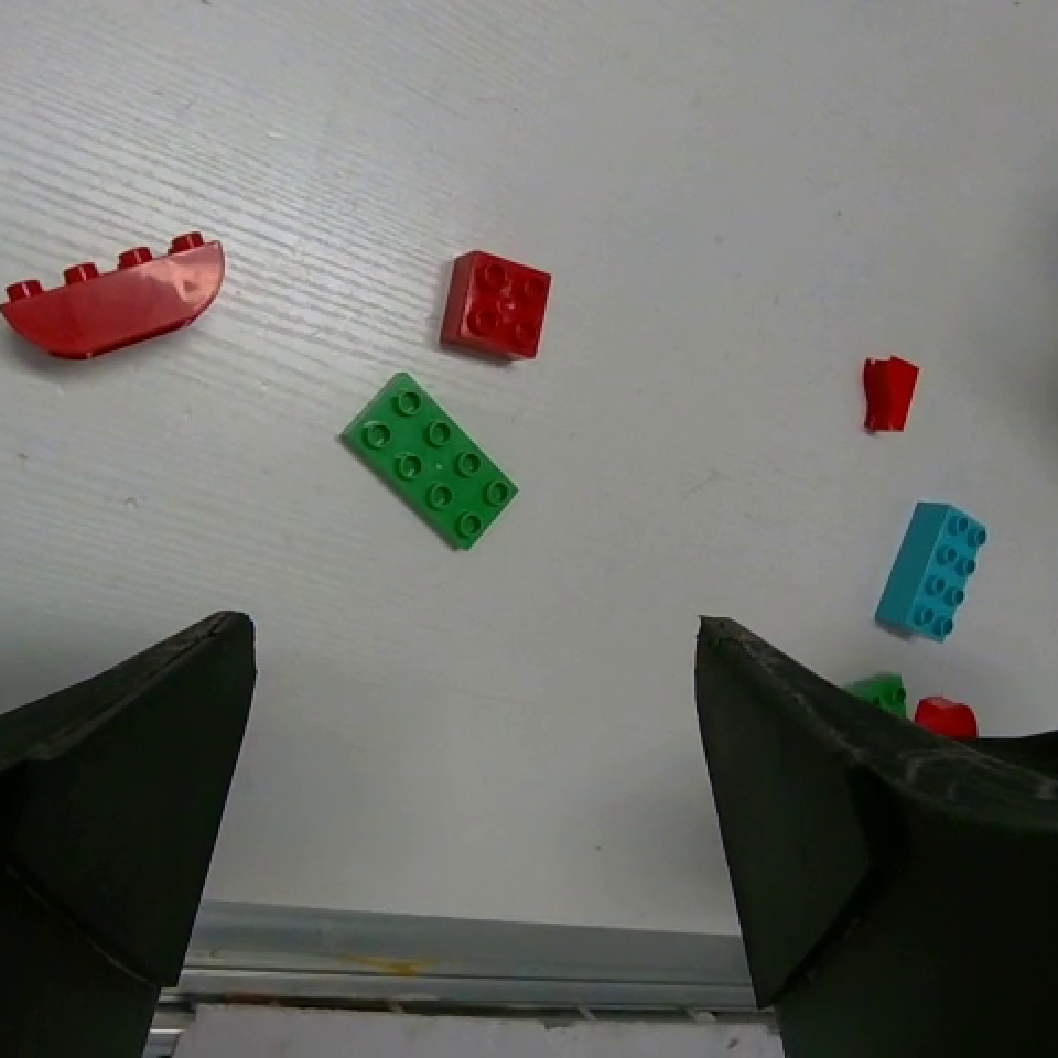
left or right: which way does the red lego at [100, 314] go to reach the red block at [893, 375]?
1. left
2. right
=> 2.
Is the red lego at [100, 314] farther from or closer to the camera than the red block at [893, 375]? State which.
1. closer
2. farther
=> 1.
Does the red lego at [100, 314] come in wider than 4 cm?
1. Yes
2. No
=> 2.
